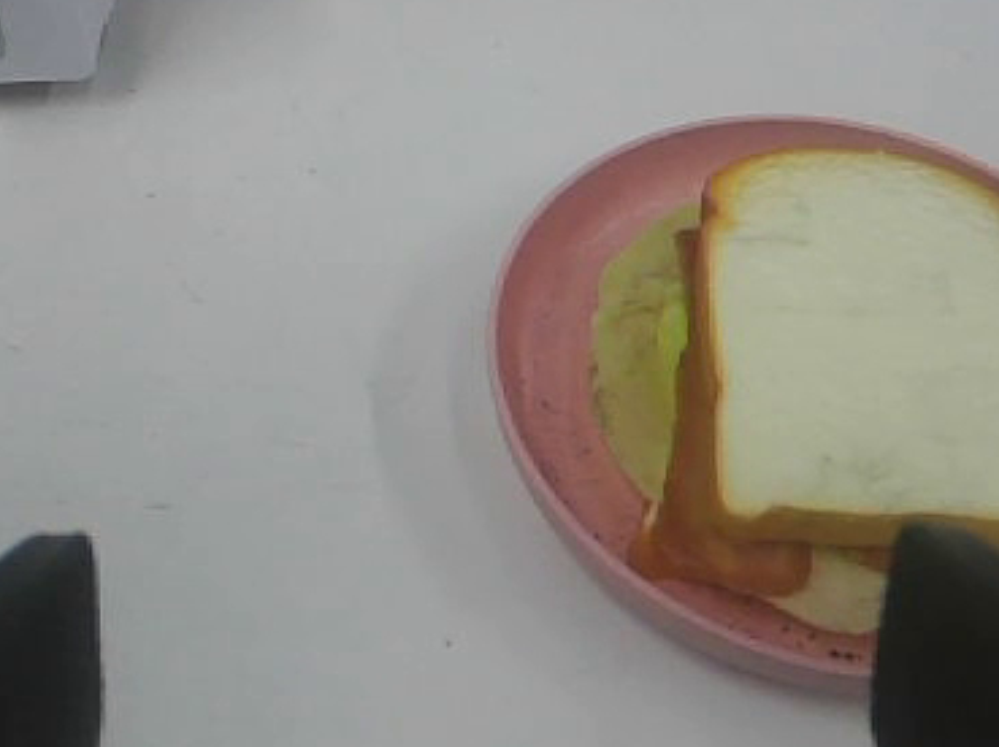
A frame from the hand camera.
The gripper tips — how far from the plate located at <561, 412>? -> 30.4 centimetres, roughly.
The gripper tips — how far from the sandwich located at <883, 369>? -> 28.3 centimetres, roughly.
